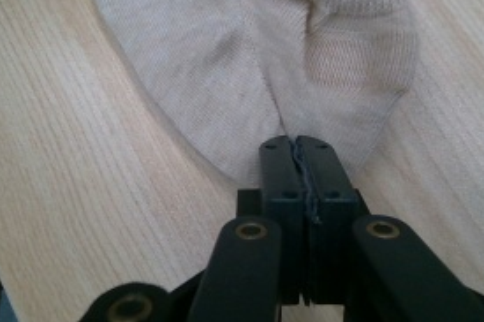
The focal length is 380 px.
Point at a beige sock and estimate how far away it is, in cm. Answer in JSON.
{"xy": [259, 21], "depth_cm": 12.1}
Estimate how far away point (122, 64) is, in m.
0.124
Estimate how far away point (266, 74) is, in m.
0.118
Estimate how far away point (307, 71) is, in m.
0.117
